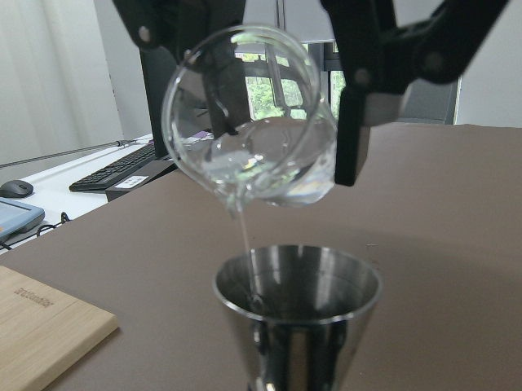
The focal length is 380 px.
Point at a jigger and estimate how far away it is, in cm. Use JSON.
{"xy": [298, 327], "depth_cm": 9.0}
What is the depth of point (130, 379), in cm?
35.6
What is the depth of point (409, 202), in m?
0.653
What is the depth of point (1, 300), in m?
0.453
